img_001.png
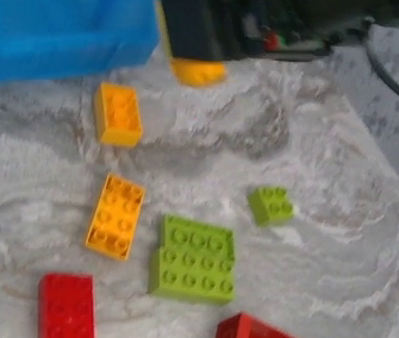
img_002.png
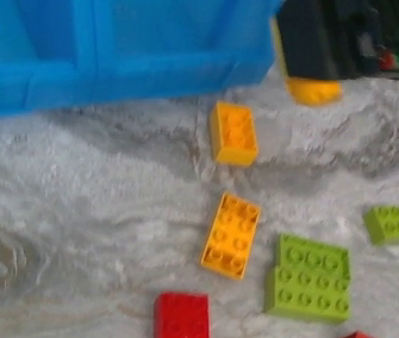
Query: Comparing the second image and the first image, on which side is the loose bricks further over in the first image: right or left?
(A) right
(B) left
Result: (B)
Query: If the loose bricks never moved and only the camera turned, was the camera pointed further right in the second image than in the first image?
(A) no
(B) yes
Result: (A)
